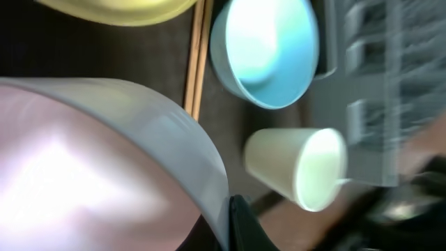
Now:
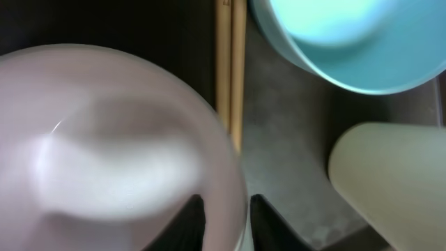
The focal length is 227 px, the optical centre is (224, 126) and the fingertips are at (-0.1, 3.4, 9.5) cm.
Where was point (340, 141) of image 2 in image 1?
[250, 138]
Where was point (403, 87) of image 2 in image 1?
[285, 104]
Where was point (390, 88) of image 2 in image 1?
[280, 104]
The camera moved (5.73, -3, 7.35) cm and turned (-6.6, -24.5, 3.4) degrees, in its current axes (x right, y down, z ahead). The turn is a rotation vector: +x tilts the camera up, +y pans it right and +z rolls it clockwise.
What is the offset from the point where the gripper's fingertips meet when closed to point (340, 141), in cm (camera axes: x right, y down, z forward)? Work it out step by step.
In image 1: (250, 138)
Lens distortion: small
Corrected for the turn = (250, 138) rotated by (6.6, 24.5, -3.4) degrees = (361, 106)
Parallax in y = 106 - 141 = -35 px
Pixels from centre = 106 - 126 = -20 px
Depth = (focal length · move down - pixels from centre · move ahead) / parallax = (227 · (-3) - (-20) · 7.35) / (-35) = (-681 - (-147)) / (-35) = -534 / (-35) = 15.3 cm
Right of the camera = (x - centre x) · depth / focal length = (340 - 224) · 15.3 / 227 = 7.8 cm
Down from the camera = (y - centre y) · depth / focal length = (141 - 126) · 15.3 / 227 = 1.0 cm
Offset = (right, down, depth) - fingertips = (7.8, 1.0, 15.3) - (-0.1, 3.4, 9.5) = (7.9, -2.4, 5.8) cm
Between the fingers? no
